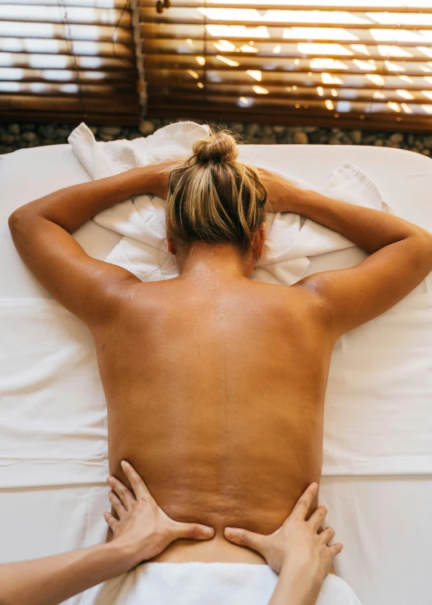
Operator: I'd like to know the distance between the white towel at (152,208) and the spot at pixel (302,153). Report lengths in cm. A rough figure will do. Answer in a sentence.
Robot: The Euclidean distance from the white towel at (152,208) to the spot at pixel (302,153) measures 32 centimetres.
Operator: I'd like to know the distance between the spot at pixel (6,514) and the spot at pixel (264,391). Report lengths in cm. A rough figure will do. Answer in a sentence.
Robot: The Euclidean distance from the spot at pixel (6,514) to the spot at pixel (264,391) measures 44 centimetres.
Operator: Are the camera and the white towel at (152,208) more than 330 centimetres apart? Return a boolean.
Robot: false
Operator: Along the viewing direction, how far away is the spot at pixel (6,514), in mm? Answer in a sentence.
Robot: The spot at pixel (6,514) has a depth from the camera of 1311 millimetres.
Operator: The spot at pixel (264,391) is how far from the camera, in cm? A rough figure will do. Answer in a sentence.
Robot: The camera sees the spot at pixel (264,391) at a depth of 124 centimetres.
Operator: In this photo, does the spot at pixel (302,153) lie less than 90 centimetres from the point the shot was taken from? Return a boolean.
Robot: false
